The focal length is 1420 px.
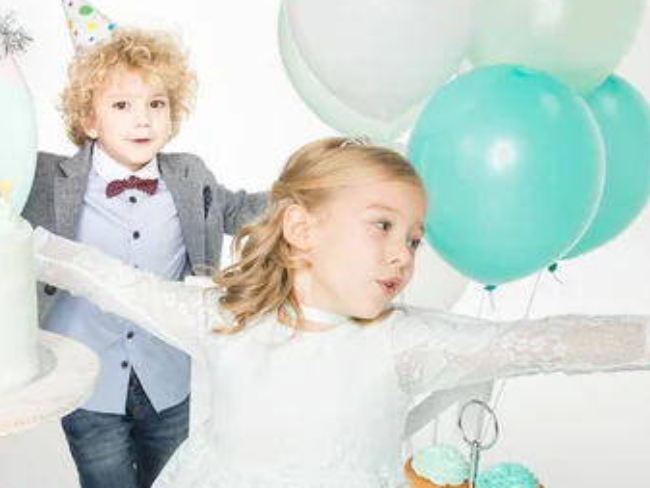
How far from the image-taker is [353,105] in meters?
2.48

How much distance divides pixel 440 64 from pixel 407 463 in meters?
0.84

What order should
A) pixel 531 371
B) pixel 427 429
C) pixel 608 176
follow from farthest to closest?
pixel 427 429 > pixel 608 176 > pixel 531 371

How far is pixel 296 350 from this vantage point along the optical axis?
217 cm

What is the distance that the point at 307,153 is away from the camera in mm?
2197

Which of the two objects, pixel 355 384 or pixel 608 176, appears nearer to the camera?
pixel 355 384

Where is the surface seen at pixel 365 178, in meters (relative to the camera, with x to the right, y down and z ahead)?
(0.06, -0.10, 2.12)

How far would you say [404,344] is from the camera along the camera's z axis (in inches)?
84.2

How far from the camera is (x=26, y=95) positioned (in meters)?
2.59

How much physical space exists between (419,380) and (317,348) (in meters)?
0.16

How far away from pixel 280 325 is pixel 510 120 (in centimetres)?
48

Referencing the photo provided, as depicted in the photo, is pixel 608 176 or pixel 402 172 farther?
pixel 608 176

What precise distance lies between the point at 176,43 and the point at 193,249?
412 mm

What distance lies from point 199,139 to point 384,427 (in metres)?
3.24

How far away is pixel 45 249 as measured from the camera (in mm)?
2314

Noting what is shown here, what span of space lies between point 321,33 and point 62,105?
710 mm

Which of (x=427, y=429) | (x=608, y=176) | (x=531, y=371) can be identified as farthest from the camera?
(x=427, y=429)

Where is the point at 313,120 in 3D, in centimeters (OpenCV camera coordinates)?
(-4, -45, 526)

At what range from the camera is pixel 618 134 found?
101 inches

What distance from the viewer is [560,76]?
8.08 feet

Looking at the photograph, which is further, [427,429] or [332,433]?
[427,429]

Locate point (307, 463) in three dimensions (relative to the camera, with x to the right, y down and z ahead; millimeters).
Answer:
(-26, 336, 2166)

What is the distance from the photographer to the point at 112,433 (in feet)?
9.37
